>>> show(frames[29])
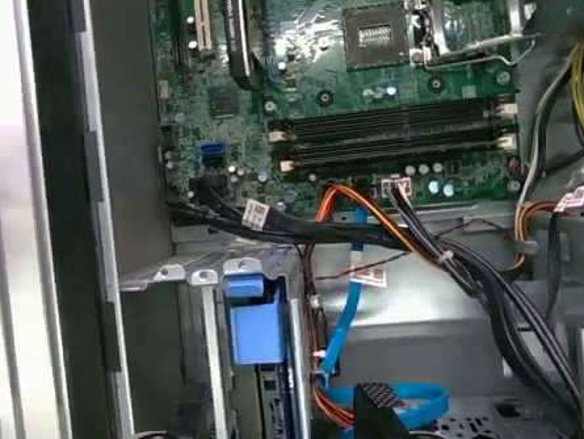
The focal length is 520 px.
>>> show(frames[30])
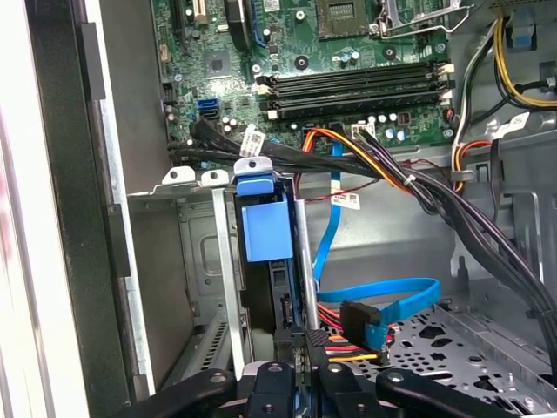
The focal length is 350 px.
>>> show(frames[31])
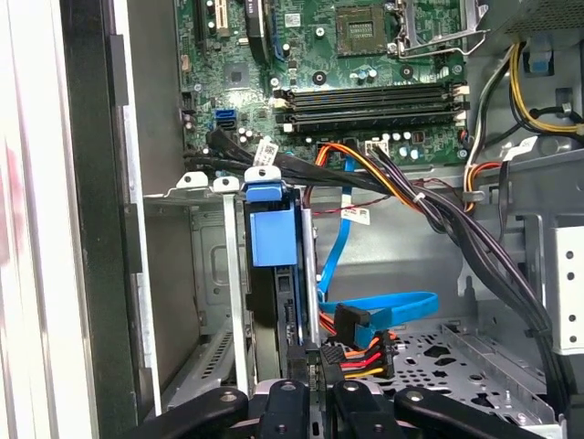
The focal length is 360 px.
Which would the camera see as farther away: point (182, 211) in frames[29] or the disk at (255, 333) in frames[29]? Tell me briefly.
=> Point (182, 211) in frames[29] is further.
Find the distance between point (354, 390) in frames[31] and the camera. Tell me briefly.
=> 11.0 cm, roughly.
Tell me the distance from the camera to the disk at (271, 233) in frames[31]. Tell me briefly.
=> I'd say 17.4 cm.
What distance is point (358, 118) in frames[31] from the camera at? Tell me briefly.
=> Somewhere near 29.7 cm.
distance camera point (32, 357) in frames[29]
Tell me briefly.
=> Point (32, 357) in frames[29] sits about 41.2 cm away.
